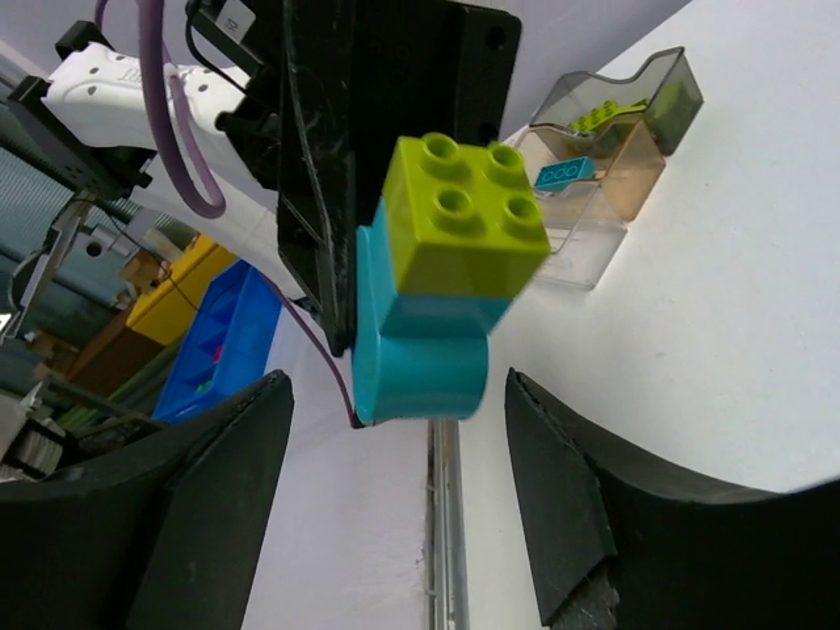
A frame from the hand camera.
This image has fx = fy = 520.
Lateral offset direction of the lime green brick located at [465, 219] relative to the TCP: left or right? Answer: Right.
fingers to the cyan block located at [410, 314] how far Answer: Roughly 1.2 inches.
